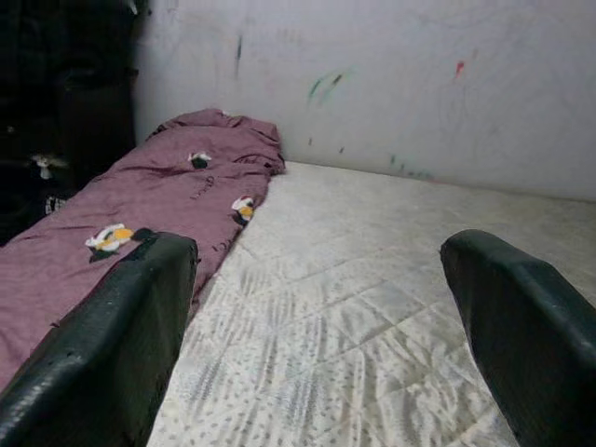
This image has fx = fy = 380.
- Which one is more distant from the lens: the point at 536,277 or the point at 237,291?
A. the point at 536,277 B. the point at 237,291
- B
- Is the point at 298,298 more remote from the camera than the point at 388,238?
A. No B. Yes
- A
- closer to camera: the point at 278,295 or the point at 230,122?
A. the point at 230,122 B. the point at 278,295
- B
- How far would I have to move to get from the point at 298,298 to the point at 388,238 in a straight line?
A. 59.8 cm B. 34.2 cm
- B
